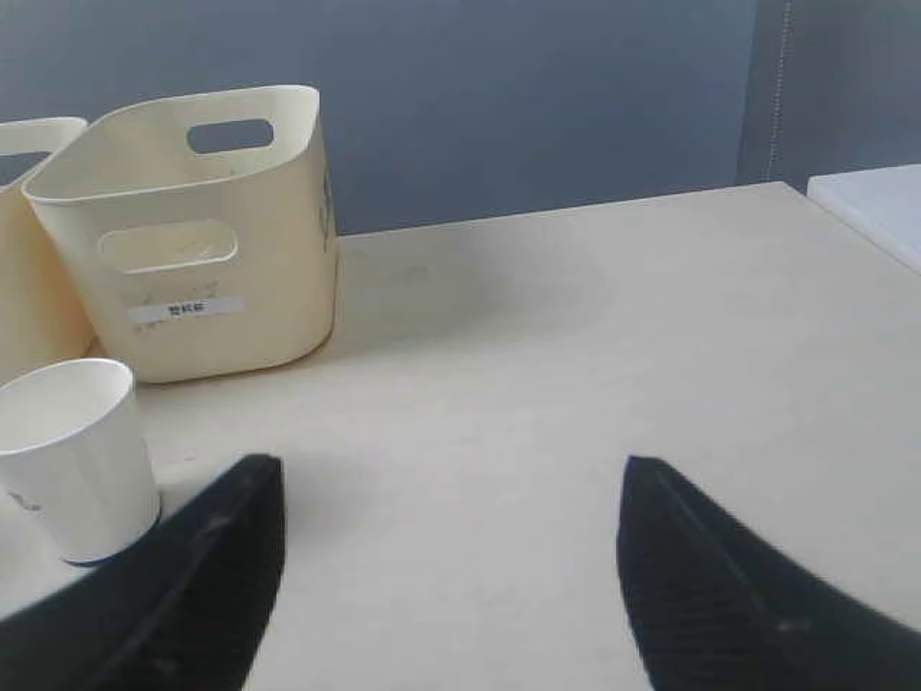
Looking down the gripper's axis, the fingertips are behind the paper cup at pixel (x=79, y=454) by 179 millimeters.
For alignment with the paper cup at pixel (x=79, y=454), the direction of travel is left.
